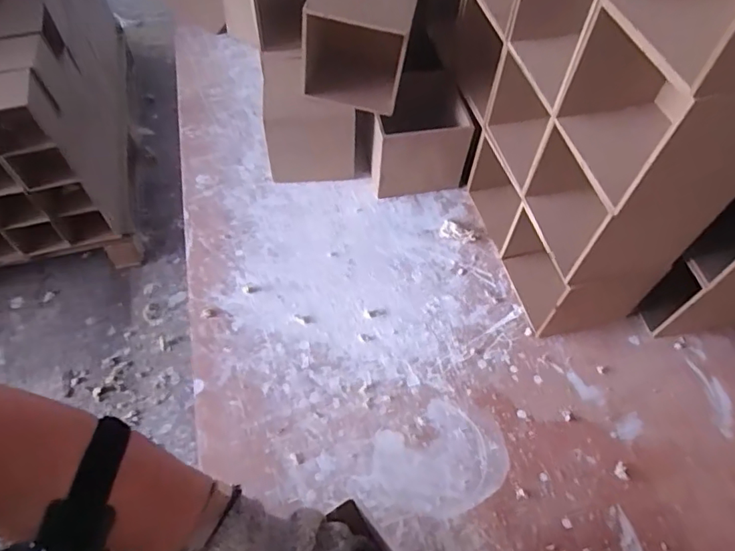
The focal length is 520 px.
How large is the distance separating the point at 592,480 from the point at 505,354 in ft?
0.464

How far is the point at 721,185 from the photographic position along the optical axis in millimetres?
390

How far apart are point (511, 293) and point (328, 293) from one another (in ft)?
0.704

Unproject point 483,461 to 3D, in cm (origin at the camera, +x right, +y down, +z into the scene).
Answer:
(11.2, 17.8, 50.6)

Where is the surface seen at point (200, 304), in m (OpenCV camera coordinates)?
(-0.189, 0.032, 0.586)

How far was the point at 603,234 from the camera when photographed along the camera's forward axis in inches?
16.46

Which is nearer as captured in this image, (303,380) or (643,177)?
(643,177)

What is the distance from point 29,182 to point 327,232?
33.46 inches

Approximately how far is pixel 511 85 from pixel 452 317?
0.262 meters

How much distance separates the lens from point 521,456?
0.509 metres

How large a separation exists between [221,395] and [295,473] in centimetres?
10.8

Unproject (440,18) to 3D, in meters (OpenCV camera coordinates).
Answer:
(0.102, -0.360, 0.704)

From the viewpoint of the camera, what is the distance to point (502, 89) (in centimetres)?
55.2

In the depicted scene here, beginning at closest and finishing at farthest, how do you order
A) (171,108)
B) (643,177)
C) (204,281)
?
(643,177)
(204,281)
(171,108)

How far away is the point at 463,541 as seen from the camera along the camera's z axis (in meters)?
0.468

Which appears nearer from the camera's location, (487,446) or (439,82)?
(487,446)

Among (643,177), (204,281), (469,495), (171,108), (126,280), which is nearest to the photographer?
(643,177)

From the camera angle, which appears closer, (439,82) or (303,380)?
(303,380)

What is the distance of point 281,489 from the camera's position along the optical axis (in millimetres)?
484

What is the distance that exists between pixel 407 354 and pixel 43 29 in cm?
116.7

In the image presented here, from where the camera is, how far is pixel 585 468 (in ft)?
1.653

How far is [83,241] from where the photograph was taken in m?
1.330

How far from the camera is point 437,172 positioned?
65.4 centimetres
